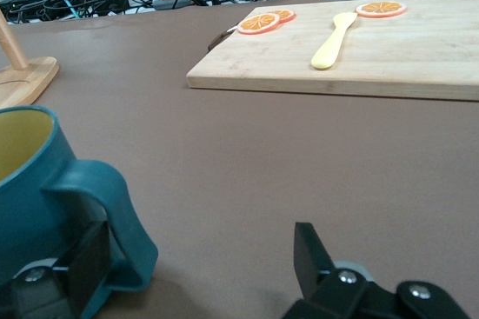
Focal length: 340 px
Which way to the dark teal cup located at <20, 198> from the tool tip, left or right?
Answer:
Left
How far are you from the bamboo cutting board located at <433, 51>? Measure from the fingertips. No need to be exact.
Answer:
281 mm
Shift the hand to face the handle located at <93, 179>: how much over and up or down? No need to be exact.
Answer:
Left by 42 mm, then up by 39 mm
